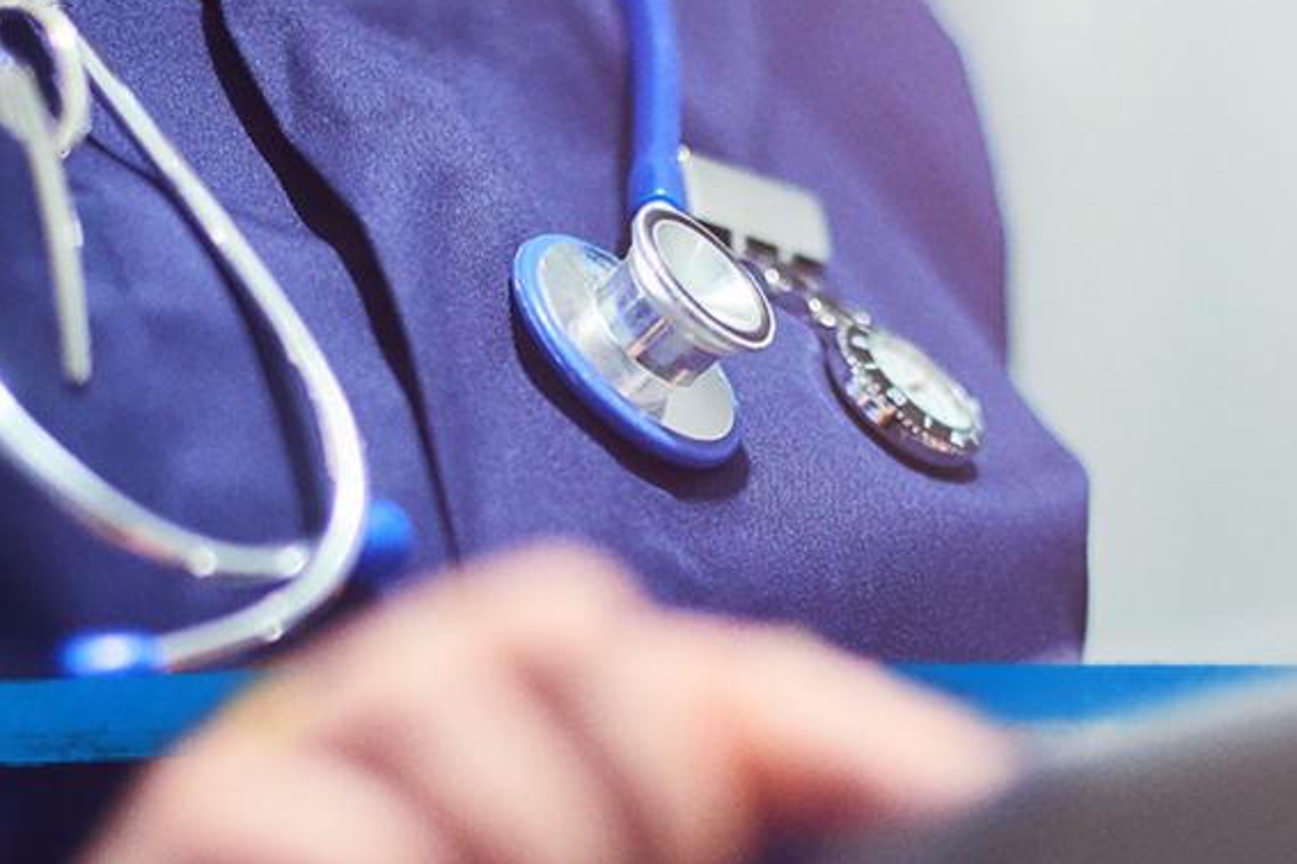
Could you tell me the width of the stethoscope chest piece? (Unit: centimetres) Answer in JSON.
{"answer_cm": 4.3}
